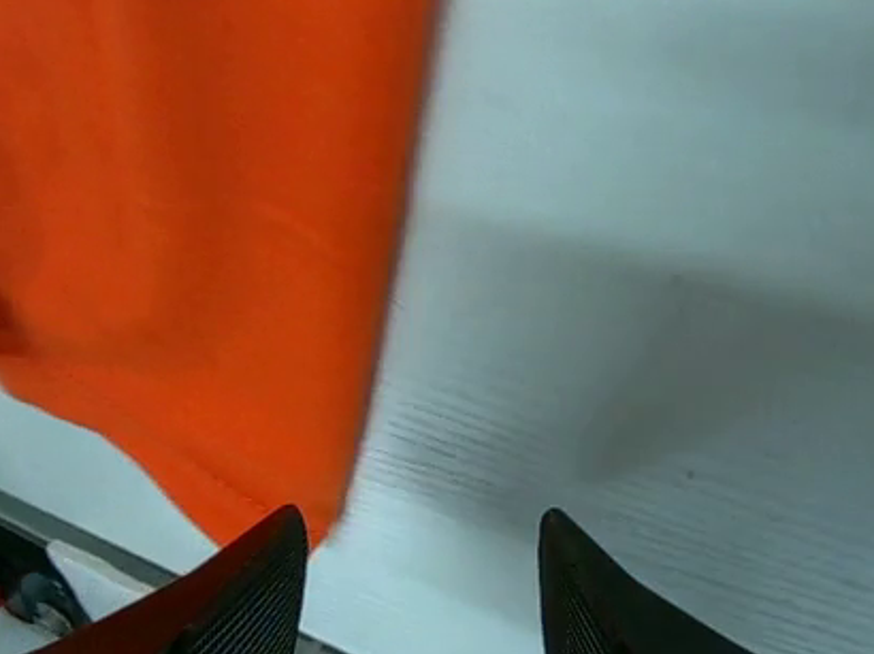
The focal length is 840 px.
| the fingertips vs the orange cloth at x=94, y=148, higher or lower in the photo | Lower. |
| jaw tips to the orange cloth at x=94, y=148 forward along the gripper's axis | 53 mm. |
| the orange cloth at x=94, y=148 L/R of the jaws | Left. |
